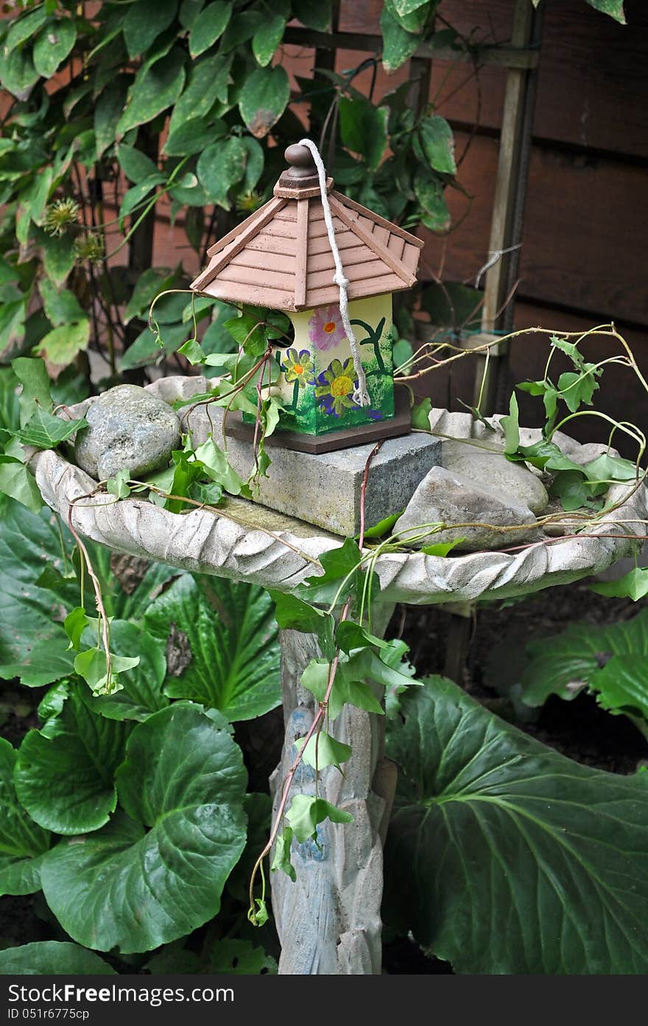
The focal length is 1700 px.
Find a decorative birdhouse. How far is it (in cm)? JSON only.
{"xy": [317, 304], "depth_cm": 123.9}
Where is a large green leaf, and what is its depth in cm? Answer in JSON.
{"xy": [156, 838], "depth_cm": 151.4}
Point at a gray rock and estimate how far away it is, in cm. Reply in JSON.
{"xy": [466, 509], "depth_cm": 124.5}
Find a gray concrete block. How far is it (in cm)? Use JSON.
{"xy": [330, 476], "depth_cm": 126.3}
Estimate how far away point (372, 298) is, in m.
1.300
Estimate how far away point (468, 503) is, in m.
1.246
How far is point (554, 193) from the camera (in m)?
2.004
